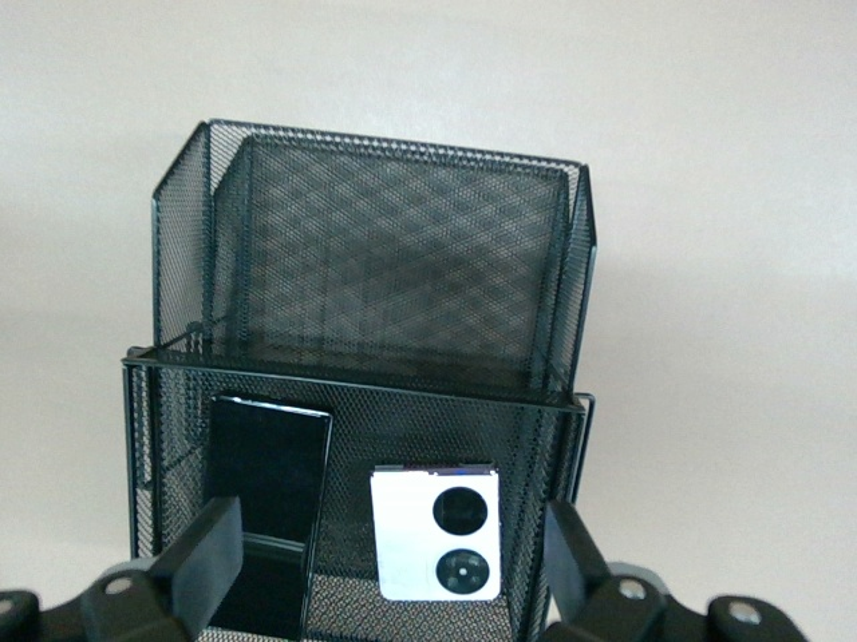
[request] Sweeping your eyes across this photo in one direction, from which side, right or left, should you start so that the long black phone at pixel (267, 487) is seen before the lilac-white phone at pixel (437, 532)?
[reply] left
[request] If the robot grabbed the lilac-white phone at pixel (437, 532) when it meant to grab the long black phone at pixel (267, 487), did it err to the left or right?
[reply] right
